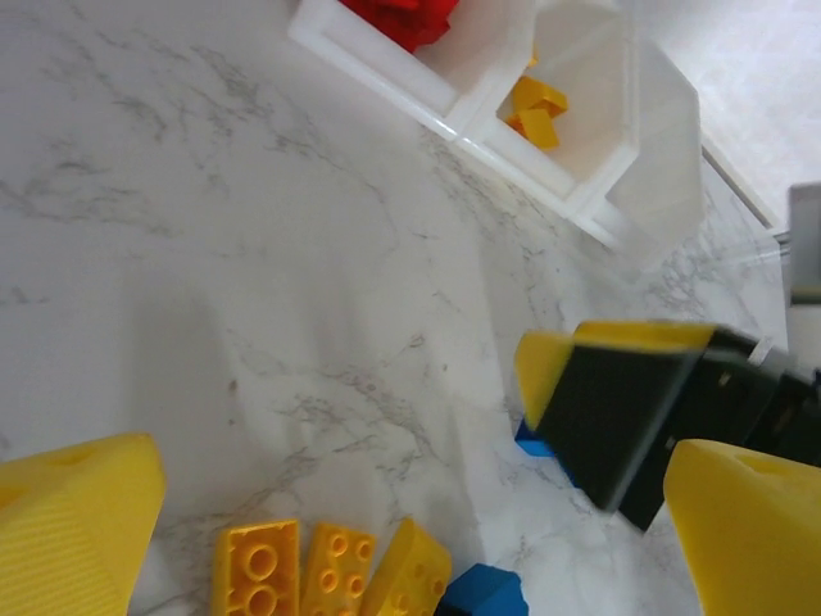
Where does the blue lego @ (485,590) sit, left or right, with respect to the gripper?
right
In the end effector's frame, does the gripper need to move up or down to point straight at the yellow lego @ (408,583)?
down
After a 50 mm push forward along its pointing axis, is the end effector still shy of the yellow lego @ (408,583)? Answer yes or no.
yes
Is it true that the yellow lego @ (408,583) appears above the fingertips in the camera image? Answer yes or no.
no
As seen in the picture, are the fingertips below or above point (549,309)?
below
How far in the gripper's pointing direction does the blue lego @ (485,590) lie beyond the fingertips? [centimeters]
9.4 cm
